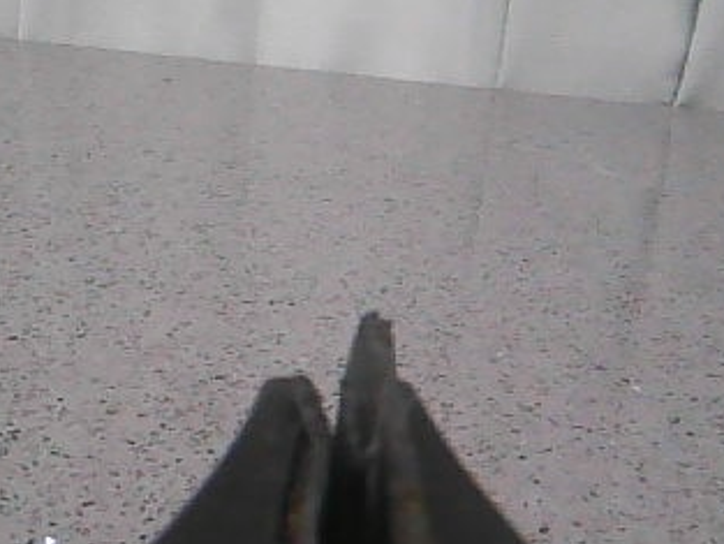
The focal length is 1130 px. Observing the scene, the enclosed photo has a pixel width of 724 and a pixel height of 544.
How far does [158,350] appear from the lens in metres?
0.362

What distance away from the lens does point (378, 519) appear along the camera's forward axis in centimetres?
10.0

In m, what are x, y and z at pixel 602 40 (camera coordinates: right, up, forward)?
(0.155, 0.149, 0.726)

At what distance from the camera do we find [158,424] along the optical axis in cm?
32.1

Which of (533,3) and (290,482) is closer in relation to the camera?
(290,482)

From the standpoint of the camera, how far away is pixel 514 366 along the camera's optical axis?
37.5cm

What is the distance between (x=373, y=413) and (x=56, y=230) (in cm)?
35.7

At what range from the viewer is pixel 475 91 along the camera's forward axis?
2.427ft

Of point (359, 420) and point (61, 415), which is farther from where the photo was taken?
point (61, 415)

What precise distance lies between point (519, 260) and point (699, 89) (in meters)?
0.332

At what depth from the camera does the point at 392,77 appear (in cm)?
74.3

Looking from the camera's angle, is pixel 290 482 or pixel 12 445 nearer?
pixel 290 482

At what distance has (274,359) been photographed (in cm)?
36.4

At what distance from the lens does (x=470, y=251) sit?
0.469 meters

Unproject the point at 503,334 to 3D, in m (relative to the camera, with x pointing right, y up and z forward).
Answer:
(0.049, -0.022, 0.397)

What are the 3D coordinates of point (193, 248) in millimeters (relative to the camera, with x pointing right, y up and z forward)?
(-66, 9, 444)

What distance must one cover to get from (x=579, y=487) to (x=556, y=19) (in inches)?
18.42

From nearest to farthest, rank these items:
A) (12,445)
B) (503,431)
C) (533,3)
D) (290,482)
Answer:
(290,482)
(12,445)
(503,431)
(533,3)

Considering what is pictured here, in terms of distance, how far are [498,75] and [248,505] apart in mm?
667

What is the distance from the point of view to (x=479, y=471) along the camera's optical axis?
0.315 meters

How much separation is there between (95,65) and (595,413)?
0.461 meters

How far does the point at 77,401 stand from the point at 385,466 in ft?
0.791

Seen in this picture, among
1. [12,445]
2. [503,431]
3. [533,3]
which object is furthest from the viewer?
[533,3]
